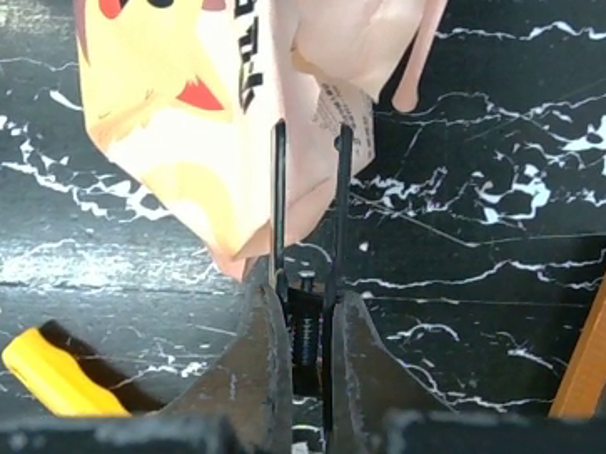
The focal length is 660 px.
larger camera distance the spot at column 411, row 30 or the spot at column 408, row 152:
The spot at column 408, row 152.
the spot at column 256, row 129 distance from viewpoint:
20 cm.
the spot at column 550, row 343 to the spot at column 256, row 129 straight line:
25 cm.
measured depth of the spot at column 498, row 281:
37 cm.
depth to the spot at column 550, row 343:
37 cm.
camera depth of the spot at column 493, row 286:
37 cm.
